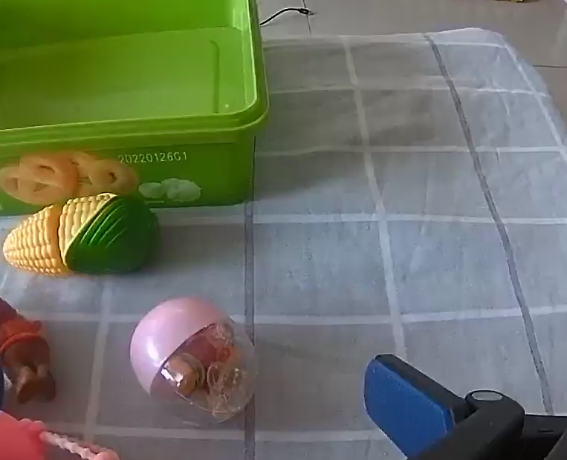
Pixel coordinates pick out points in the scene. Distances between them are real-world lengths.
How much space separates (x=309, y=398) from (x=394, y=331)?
54 millimetres

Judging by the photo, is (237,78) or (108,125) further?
(237,78)

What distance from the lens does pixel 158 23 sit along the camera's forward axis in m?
0.422

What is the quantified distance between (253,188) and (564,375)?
0.660 ft

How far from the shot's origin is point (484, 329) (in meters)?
0.265

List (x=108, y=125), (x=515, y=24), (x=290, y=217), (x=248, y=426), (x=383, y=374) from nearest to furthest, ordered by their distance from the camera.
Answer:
(x=383, y=374) → (x=248, y=426) → (x=108, y=125) → (x=290, y=217) → (x=515, y=24)

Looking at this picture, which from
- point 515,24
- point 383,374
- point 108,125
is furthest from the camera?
point 515,24

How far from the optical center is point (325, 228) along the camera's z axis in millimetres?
302

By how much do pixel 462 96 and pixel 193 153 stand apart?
211 mm

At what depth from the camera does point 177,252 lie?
11.42 inches

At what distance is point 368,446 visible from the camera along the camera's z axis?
0.228m

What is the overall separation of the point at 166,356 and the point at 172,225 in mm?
107

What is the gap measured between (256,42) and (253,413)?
7.84 inches

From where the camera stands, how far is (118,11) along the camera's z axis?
411mm

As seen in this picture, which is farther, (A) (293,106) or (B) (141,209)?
(A) (293,106)

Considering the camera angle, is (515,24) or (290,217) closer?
(290,217)

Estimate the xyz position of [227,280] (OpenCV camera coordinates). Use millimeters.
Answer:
(-29, 26, 280)

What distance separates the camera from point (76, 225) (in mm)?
257

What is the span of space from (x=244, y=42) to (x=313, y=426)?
21.7 centimetres

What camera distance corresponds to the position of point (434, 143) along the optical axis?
0.346m

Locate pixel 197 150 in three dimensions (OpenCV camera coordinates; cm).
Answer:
(-4.3, -4.0, 27.5)

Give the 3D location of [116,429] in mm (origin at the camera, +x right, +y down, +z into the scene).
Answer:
(-73, 90, 228)

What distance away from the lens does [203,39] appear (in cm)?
41.8
